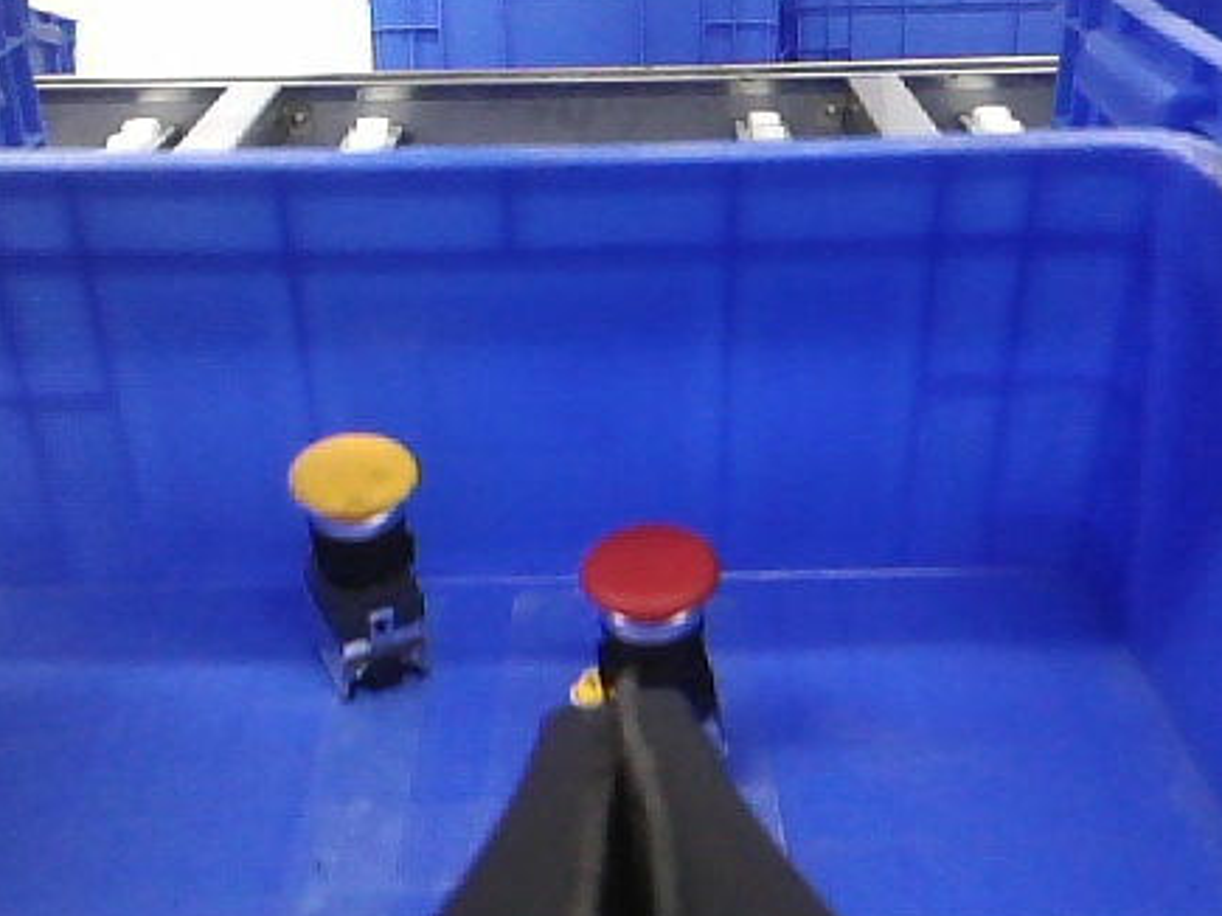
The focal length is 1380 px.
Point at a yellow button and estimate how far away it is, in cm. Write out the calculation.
Pixel: (355, 484)
Edge pixels: (290, 479), (419, 479)
Apparent size = 419 - 290 = 129 px
True size ≈ 3.9 cm
Depth = focal length × true size / apparent size = 1380 × 3.9 / 129 = 41.7 cm
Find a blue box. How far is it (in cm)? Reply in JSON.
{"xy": [549, 209], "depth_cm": 42.7}
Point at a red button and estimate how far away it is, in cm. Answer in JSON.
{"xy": [647, 577], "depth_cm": 37.4}
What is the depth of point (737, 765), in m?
0.415
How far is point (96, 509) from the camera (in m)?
0.481
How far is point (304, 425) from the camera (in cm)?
46.4
